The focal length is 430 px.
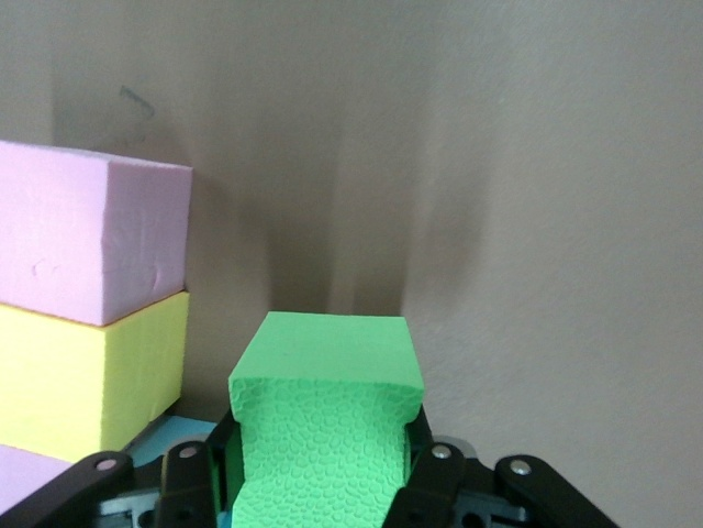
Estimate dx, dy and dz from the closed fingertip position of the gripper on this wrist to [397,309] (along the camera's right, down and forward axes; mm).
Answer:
(31, -43, 41)

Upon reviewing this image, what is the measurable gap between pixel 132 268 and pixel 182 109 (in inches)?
3.19

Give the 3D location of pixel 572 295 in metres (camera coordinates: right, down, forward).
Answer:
(0.099, 0.012, 0.193)

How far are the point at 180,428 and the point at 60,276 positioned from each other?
0.108 m

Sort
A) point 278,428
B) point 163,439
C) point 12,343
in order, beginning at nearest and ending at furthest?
point 278,428 < point 12,343 < point 163,439

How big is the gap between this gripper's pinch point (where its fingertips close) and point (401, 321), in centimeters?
5.2

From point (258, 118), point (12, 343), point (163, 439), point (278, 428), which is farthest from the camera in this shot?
point (163, 439)

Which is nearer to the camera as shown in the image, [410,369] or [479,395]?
[410,369]

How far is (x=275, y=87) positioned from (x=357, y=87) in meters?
0.038

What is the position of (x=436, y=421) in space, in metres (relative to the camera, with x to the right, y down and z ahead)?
(0.041, 0.077, 0.213)

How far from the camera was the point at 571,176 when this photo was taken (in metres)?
0.184

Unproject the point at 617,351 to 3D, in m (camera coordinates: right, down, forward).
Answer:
(0.121, 0.038, 0.195)

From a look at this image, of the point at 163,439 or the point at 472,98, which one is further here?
the point at 163,439

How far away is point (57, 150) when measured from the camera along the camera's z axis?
0.153m

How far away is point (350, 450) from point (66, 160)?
0.139 meters

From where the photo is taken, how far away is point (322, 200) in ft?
0.655

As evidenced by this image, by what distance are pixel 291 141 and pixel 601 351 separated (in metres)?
0.173

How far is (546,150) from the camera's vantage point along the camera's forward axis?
0.601ft

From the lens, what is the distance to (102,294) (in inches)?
6.22

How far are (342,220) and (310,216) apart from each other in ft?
0.050

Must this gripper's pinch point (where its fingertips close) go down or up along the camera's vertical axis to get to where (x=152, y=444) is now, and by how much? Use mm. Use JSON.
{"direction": "down", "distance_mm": 26}

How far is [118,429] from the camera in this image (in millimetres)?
177

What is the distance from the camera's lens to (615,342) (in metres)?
0.194

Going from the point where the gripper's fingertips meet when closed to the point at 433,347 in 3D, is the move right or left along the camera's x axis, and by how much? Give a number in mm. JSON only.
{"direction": "right", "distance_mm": 48}

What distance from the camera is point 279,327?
164 mm

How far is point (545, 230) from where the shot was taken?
7.45 inches

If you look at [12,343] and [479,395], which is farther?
[479,395]
